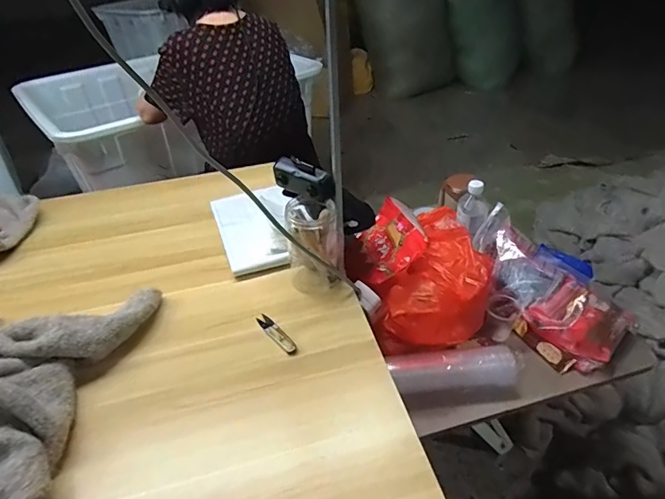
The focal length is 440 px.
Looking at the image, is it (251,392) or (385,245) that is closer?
(251,392)

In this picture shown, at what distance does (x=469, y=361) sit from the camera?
30.24 inches

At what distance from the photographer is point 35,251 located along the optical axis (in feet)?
3.029

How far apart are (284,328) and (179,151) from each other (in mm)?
1007

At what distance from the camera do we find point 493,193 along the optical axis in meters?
2.138

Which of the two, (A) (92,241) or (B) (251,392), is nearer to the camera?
(B) (251,392)

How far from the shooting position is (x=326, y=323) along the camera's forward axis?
2.327 feet

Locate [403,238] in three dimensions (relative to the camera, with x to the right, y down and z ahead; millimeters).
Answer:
(141, -21, 879)

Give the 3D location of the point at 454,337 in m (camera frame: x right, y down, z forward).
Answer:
(0.224, 0.161, 0.811)

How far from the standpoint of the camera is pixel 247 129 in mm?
1160

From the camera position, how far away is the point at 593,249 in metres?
1.616

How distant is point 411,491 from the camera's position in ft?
1.615

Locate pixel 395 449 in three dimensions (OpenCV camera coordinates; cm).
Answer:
(7.6, 24.2, 53.5)

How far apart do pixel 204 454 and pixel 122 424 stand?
12.4cm

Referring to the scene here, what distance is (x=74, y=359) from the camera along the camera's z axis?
629 mm

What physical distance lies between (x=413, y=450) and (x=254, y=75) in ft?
3.198

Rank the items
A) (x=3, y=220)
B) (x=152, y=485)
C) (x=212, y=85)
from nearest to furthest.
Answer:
(x=152, y=485)
(x=3, y=220)
(x=212, y=85)

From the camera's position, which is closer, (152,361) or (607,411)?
(152,361)

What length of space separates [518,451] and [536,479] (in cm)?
8.2

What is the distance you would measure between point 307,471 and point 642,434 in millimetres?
966

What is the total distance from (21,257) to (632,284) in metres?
1.683

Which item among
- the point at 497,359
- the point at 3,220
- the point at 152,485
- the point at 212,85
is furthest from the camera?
the point at 212,85

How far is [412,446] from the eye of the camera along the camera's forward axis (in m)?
0.534
